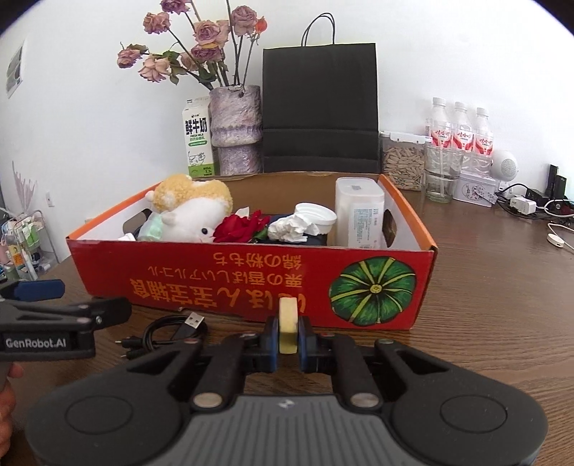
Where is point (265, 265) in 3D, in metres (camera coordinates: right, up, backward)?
(-0.014, -0.004, -0.169)

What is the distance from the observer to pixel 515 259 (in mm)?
263

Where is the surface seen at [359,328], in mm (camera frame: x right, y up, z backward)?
(54, -52, -190)

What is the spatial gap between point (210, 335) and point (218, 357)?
0.12m

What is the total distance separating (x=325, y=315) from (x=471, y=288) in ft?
0.54

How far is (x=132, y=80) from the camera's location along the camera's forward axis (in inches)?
24.96

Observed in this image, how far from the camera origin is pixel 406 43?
43.5 centimetres

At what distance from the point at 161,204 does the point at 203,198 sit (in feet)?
0.20

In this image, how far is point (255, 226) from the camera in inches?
9.06

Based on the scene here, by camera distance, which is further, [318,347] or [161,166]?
[161,166]

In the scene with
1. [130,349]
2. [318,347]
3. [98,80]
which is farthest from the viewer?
[98,80]

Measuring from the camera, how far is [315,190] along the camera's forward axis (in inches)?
14.22

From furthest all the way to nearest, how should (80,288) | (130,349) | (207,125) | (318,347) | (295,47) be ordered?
(207,125) > (295,47) > (80,288) > (130,349) > (318,347)

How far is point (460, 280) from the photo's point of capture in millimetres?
237

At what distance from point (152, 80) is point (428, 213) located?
2.031 feet

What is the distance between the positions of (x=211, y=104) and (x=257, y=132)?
135 millimetres

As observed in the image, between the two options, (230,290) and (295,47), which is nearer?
(230,290)

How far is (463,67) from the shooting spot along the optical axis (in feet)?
1.37

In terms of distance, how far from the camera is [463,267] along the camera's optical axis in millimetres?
257

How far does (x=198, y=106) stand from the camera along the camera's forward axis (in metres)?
0.56

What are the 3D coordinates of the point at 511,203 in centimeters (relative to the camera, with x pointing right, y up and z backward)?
(51.8, 13.0, -44.6)

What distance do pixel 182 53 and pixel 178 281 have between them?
0.63m
